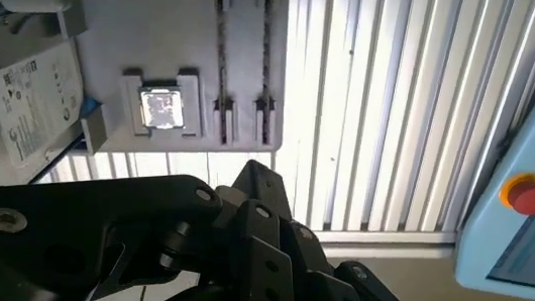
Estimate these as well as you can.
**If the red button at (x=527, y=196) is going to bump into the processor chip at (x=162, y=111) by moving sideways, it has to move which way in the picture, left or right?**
left

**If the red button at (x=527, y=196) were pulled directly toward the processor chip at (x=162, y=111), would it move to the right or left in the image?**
left

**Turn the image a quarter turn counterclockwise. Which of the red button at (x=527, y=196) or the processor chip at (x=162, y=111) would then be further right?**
the red button

